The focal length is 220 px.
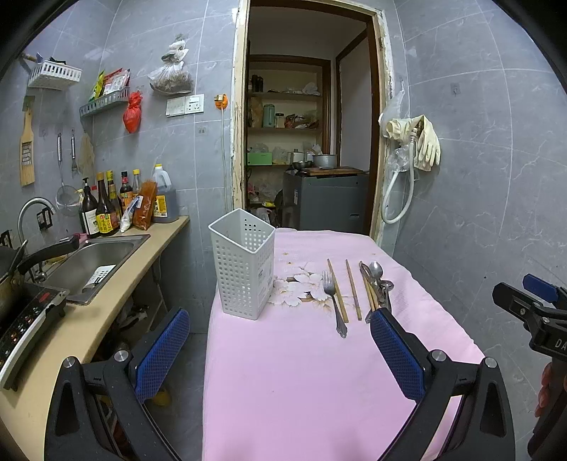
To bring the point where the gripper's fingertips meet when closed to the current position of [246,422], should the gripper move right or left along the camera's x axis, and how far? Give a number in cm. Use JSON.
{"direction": "left", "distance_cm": 4.1}

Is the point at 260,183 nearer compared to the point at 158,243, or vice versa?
the point at 158,243

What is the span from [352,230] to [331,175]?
413 mm

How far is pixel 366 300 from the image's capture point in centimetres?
42.4

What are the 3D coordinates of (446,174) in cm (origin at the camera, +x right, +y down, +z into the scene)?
(68.0, -29.6, 66.7)

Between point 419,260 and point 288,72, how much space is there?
2.160 metres

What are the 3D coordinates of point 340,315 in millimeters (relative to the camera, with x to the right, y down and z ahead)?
(113, 129, 388)

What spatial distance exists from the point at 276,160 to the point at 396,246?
58.43 inches

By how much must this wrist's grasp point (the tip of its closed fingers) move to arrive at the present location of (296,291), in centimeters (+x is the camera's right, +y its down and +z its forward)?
(3.5, 6.0, 32.5)

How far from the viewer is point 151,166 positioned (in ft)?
2.663

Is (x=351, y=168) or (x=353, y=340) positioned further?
(x=351, y=168)

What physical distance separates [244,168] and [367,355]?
0.904m

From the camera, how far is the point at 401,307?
391mm

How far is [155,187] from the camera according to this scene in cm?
76.1

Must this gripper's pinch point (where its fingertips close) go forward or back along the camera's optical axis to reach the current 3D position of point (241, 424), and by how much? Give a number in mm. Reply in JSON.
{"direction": "forward", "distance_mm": 67}

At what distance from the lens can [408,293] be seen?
1.396 feet

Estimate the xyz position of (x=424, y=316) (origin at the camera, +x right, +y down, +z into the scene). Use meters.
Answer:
(0.292, 0.142, 0.358)

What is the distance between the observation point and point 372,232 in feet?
3.652

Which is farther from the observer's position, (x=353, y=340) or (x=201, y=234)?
(x=201, y=234)

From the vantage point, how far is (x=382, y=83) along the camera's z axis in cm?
78.0

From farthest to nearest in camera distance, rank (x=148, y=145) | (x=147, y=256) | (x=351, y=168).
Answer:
(x=351, y=168)
(x=148, y=145)
(x=147, y=256)

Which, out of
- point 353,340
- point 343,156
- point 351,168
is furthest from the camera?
point 343,156

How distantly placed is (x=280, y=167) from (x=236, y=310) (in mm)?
1974

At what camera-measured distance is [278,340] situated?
334 millimetres

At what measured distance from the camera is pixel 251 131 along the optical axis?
199.5 cm

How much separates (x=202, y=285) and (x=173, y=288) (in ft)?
0.564

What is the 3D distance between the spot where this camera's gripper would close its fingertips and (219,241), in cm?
21.5
